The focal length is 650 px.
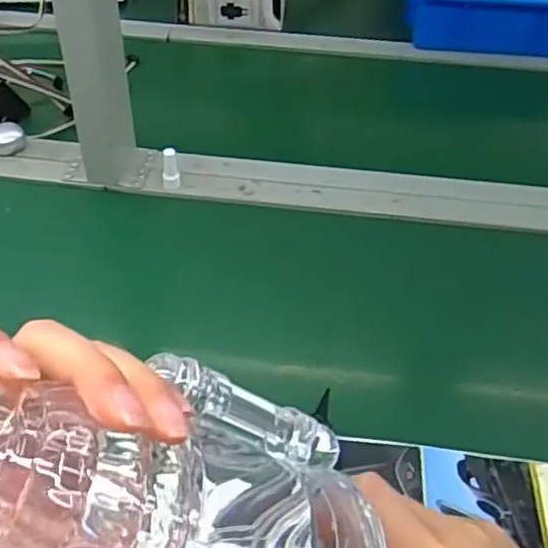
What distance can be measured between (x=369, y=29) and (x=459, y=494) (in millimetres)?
1275

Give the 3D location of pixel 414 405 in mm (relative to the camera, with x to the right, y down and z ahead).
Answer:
(397, 373, 1849)

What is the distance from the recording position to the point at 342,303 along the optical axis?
1416mm

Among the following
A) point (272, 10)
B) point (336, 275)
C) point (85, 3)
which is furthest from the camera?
point (336, 275)

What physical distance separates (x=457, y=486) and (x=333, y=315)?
949 mm

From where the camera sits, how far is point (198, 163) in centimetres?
82.4

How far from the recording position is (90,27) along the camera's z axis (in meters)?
0.64

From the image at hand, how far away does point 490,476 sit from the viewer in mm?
534

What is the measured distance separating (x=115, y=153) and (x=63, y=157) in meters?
0.11

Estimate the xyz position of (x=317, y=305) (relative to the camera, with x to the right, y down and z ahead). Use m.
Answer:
(0.095, 0.069, 1.440)

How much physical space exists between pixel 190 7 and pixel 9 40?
0.32 m

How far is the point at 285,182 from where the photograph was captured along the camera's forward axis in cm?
80.4

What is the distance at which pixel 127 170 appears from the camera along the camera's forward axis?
0.80 m

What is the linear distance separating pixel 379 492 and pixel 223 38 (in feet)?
2.94

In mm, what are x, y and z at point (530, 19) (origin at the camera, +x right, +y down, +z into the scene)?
(397, -394, 1047)

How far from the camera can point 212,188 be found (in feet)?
2.62

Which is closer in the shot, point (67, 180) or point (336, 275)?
point (67, 180)

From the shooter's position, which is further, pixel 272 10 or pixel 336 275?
pixel 336 275

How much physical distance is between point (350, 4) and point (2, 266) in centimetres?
100.3

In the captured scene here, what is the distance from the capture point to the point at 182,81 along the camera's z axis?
4.967 ft

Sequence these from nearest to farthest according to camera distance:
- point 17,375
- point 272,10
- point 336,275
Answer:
point 17,375 → point 272,10 → point 336,275

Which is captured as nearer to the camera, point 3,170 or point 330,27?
point 3,170

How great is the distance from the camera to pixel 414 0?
105.0 cm
